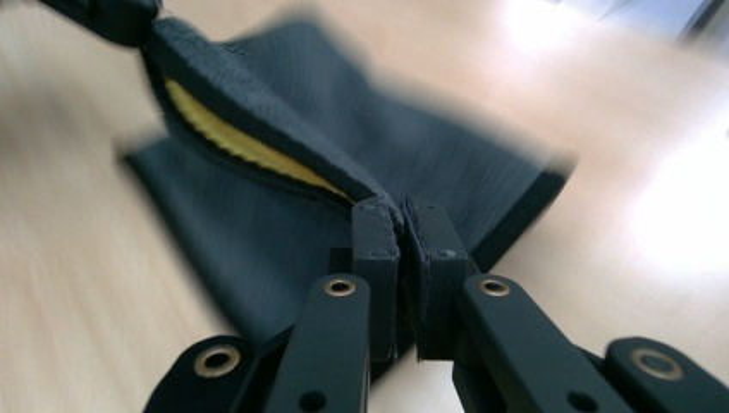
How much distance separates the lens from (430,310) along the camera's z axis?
7.7 centimetres

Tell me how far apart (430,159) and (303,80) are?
9.2cm

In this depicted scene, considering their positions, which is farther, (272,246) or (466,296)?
(272,246)

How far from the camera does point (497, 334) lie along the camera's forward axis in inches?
2.26

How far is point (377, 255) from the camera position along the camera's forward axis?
0.077m

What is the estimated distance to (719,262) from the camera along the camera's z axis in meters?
0.183

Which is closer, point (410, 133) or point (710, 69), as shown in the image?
point (410, 133)

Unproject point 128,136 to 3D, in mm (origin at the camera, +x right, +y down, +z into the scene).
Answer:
(-157, -46, 247)

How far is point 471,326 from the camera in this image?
0.214 feet

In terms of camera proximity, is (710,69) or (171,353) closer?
(171,353)

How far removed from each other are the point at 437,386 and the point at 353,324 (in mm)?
110

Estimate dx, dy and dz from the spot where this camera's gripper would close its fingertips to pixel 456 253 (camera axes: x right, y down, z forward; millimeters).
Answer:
(10, 3, -37)

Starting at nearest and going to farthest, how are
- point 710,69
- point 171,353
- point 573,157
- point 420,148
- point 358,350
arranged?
1. point 358,350
2. point 171,353
3. point 420,148
4. point 573,157
5. point 710,69

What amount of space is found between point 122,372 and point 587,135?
285 mm

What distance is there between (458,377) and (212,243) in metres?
0.151

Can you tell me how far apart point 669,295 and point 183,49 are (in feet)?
0.826

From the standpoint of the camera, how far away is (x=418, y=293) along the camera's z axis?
0.264ft

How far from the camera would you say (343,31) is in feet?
1.073

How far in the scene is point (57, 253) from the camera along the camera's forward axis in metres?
0.192

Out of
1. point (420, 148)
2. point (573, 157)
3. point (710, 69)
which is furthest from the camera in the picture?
point (710, 69)

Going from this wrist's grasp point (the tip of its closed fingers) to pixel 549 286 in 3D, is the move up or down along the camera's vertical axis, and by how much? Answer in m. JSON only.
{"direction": "down", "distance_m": 0.032}

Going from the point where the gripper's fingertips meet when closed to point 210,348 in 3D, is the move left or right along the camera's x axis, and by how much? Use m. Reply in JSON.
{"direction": "left", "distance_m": 0.033}

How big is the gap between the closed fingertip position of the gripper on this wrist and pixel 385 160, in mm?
87

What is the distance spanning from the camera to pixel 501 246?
0.515ft

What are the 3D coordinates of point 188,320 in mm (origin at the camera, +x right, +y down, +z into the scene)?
(-80, 52, 169)

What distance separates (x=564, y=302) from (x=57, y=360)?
226 millimetres

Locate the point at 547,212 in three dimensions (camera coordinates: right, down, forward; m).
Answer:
(0.101, 0.004, 0.204)
